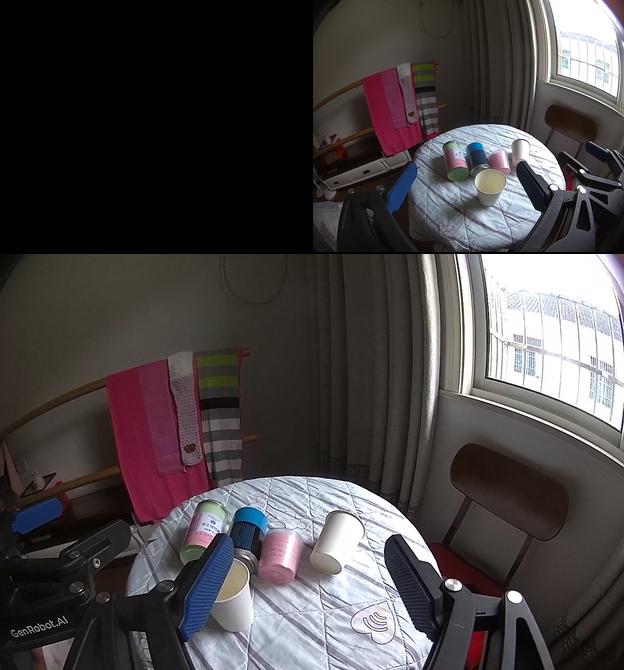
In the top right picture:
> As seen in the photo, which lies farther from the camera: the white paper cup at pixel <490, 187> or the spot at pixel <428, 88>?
The spot at pixel <428, 88>, it's more distant.
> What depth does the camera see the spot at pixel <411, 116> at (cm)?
That's 104.6 cm.
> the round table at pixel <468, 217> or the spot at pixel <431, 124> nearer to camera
It's the round table at pixel <468, 217>.
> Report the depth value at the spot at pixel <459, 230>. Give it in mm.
207 mm.
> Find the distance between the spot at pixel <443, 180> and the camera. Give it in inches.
It's about 13.8 in away.
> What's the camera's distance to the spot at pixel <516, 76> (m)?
Roughly 0.832 m.
